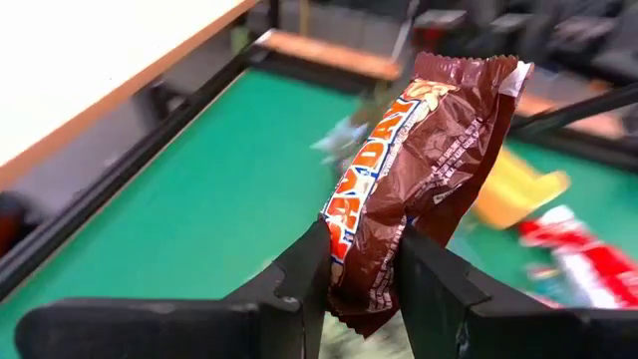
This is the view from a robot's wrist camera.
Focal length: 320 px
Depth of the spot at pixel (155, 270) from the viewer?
32.4 cm

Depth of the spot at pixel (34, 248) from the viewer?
31.1 cm

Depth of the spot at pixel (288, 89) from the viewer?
57.2 cm

